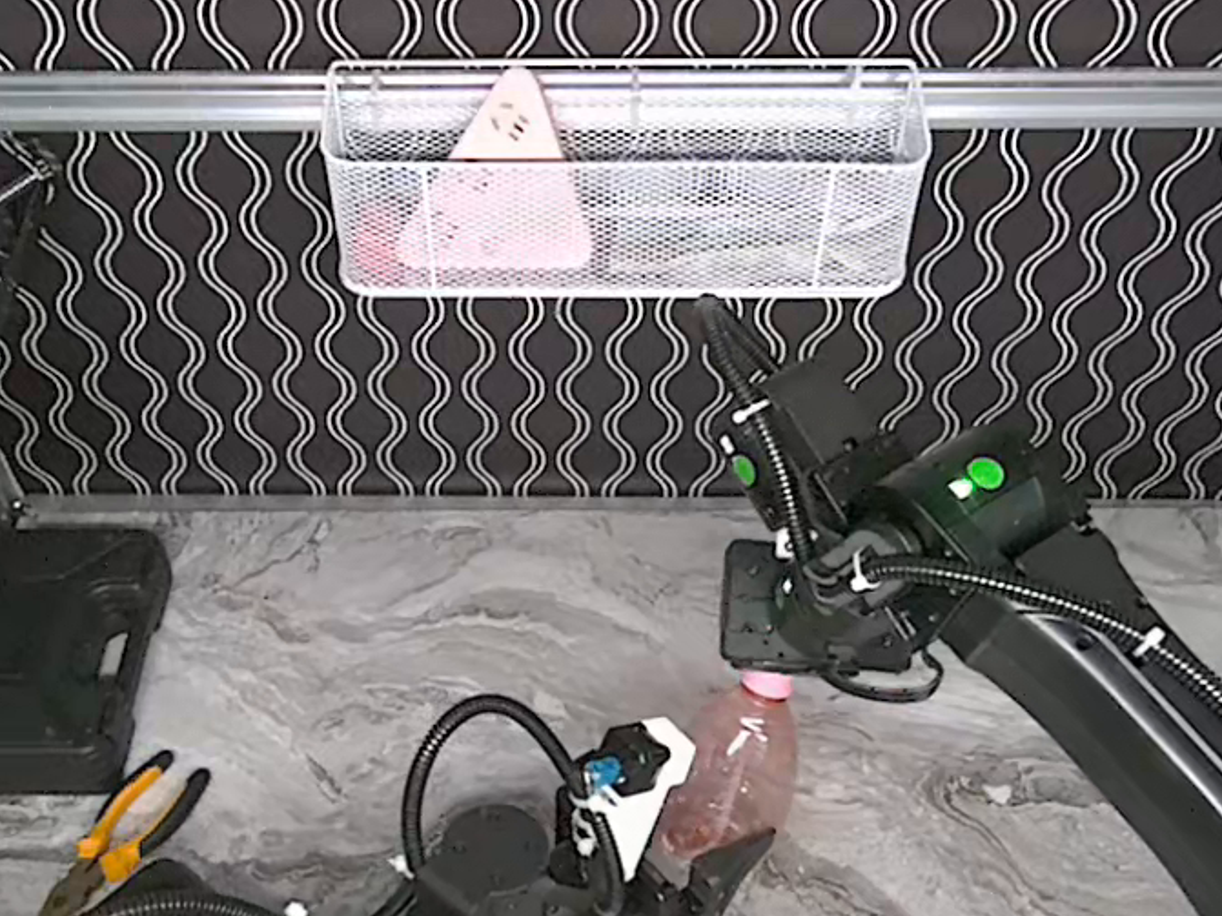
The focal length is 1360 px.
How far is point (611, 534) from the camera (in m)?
1.220
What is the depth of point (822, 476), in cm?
59.9
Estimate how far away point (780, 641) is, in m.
0.717
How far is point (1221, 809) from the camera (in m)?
0.498
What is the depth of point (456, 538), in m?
1.205
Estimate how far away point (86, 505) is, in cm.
125.6
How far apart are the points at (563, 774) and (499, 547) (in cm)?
50.0
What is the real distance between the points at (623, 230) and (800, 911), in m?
0.507
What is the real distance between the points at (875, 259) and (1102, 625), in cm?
47.8
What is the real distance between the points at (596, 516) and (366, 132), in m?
0.408
